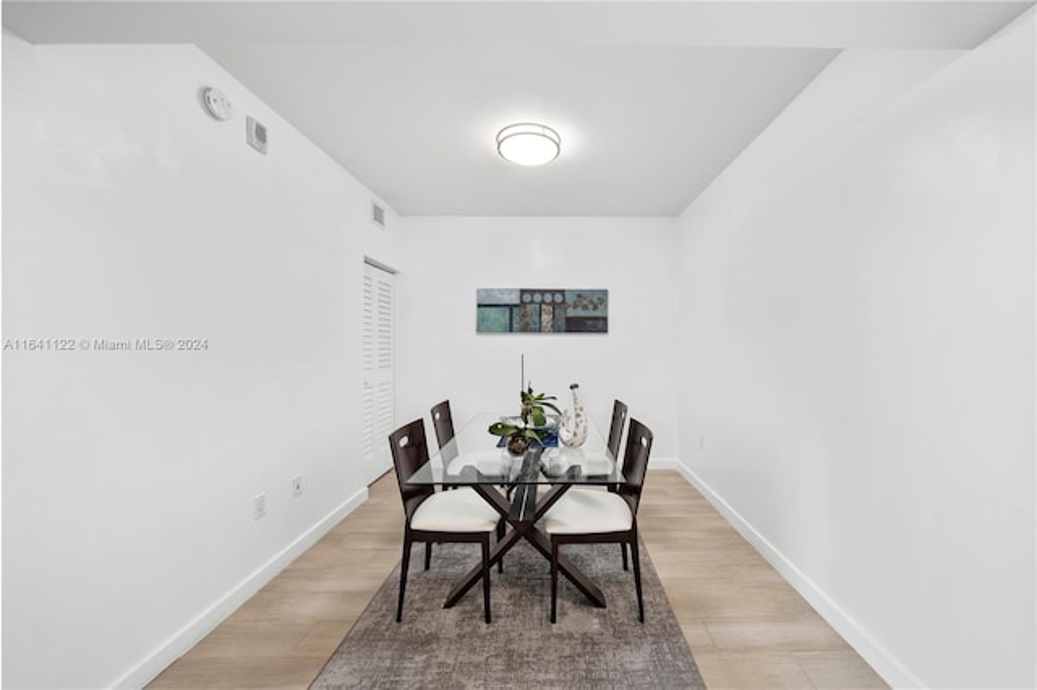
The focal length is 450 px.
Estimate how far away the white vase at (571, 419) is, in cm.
239.5
